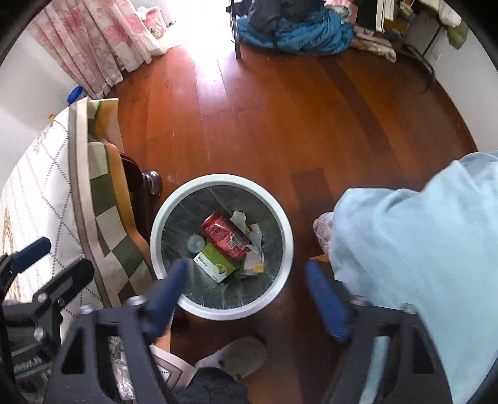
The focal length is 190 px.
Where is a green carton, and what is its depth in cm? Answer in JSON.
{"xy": [215, 264], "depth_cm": 41.7}
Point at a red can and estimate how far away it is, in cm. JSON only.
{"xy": [226, 235], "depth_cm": 39.2}
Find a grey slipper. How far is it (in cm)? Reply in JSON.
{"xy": [240, 354], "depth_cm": 43.5}
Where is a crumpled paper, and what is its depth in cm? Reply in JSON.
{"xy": [254, 249], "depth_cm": 40.4}
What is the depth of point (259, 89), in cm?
66.2
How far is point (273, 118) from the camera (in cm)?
63.2
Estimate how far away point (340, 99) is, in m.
0.628
